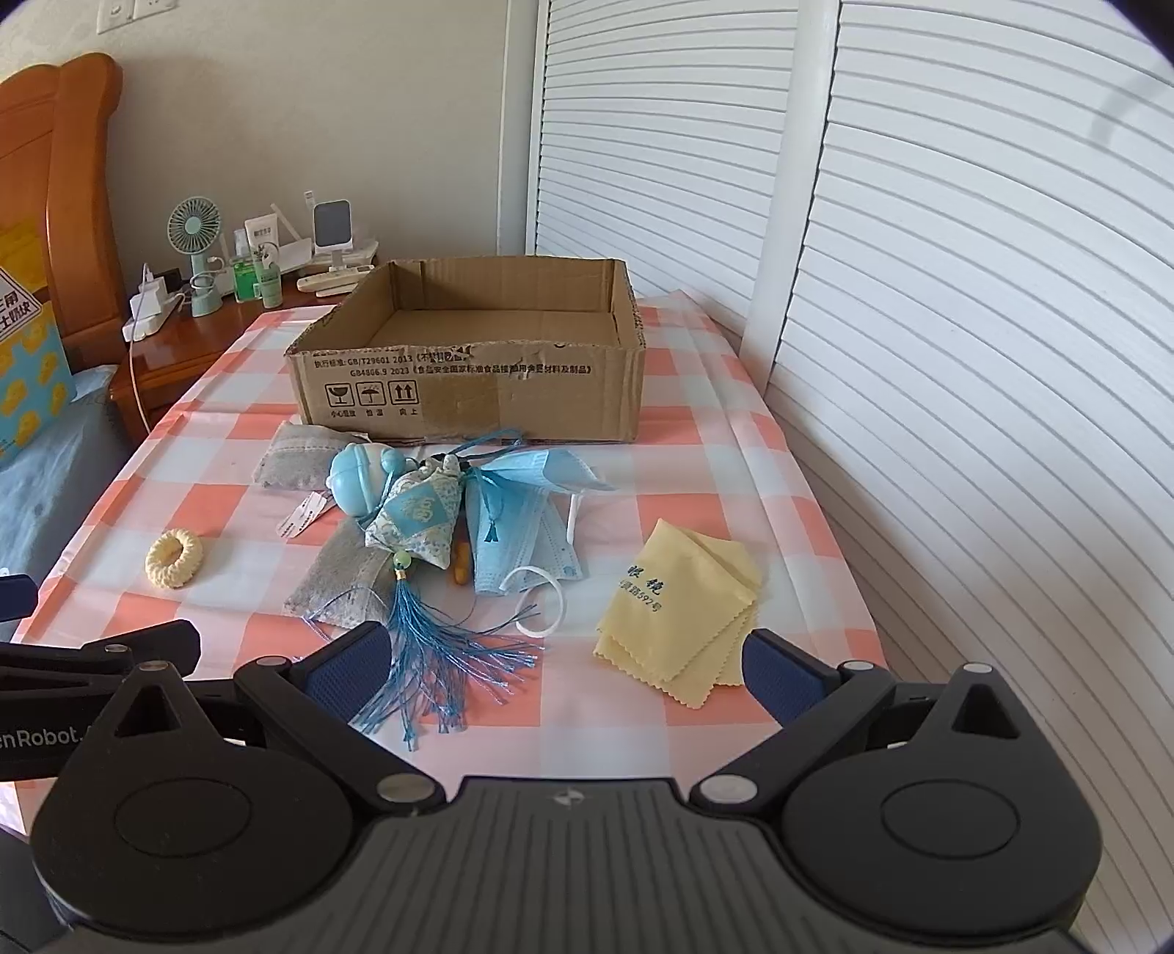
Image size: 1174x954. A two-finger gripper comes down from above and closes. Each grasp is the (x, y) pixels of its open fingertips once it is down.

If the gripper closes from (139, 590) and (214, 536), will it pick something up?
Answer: Yes

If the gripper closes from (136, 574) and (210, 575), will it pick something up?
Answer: Yes

